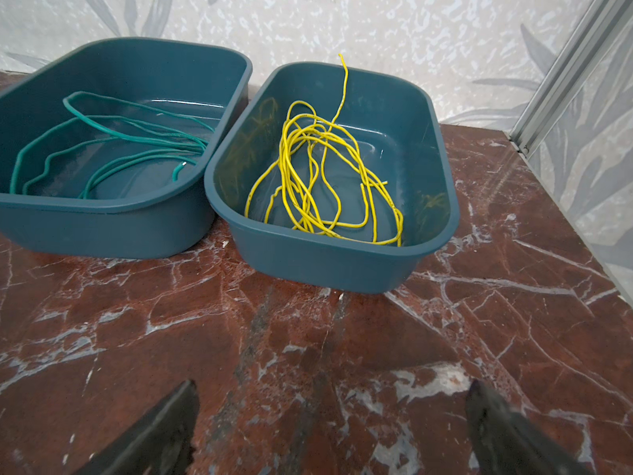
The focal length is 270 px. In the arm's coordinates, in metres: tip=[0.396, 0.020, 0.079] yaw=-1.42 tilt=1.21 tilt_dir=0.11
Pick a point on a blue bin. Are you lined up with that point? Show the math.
Blue bin: pixel (147, 216)
Going straight down, the gripper lands at: (313, 431)
Gap right in the image ≈ -0.105 m
Gap up in the image ≈ 0.091 m
Image right, in the arm's axes = (cos(yaw), sin(yaw)) = (cos(-1.42), sin(-1.42)) = (0.150, -0.989)
Image up, in the arm's axes = (-sin(yaw), cos(yaw)) = (0.989, 0.150)
Move = gap right × image right + gap up × image up = -0.105 × (0.150, -0.989) + 0.091 × (0.989, 0.150) = (0.074, 0.117) m
New position = tip + move = (0.396, 0.020) + (0.074, 0.117) = (0.470, 0.137) m
Distance to move = √(0.074² + 0.117²) = 0.138 m
Lined up (within 0.02 m)? 0.138 ≥ 0.02, so no
